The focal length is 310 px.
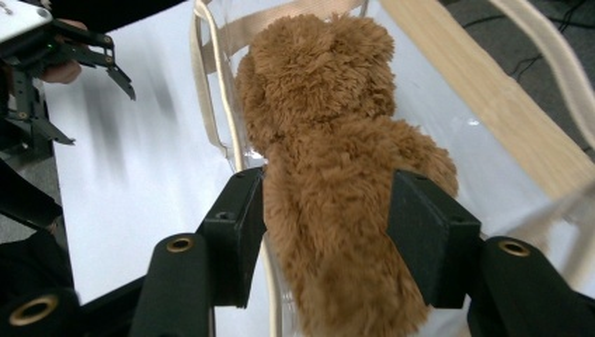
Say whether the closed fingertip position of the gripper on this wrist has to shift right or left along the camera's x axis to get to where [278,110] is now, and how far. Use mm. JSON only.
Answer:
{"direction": "left", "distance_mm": 22}

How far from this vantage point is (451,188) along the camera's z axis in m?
0.22

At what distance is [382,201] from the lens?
0.18 m

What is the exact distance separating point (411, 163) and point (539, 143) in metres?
0.27

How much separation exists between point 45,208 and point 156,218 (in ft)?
1.22

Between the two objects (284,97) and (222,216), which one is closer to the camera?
(222,216)

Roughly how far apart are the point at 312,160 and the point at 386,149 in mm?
49

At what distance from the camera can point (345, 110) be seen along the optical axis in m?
0.21

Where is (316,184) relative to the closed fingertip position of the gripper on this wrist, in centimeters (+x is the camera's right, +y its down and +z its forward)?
(0.3, 0.3, 7.2)

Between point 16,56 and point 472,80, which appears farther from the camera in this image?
point 472,80

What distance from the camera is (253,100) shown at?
0.738 feet

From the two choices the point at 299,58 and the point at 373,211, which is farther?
the point at 299,58

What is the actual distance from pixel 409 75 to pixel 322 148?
0.874 feet

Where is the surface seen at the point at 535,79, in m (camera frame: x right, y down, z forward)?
(0.865, -0.324, 1.100)

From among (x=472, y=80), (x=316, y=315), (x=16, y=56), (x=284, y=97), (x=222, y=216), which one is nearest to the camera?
(x=222, y=216)

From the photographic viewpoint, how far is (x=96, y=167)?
39.7 cm

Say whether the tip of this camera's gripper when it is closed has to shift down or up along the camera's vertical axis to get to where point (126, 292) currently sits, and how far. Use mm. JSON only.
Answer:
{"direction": "down", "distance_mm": 19}

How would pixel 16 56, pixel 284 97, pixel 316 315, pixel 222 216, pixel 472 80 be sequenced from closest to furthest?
pixel 222 216
pixel 316 315
pixel 284 97
pixel 16 56
pixel 472 80

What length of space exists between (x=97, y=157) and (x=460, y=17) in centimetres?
140.2

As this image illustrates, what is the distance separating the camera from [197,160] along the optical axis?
386mm

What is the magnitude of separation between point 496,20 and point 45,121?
1.50 meters

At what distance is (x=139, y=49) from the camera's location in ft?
1.54

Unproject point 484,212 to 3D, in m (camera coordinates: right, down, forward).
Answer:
(0.198, 0.047, 0.320)

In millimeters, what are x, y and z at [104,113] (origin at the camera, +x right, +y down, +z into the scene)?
(-274, -79, 430)

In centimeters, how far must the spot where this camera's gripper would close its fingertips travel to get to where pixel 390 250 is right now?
7.7

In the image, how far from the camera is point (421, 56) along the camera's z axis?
410 millimetres

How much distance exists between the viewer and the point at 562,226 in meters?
0.30
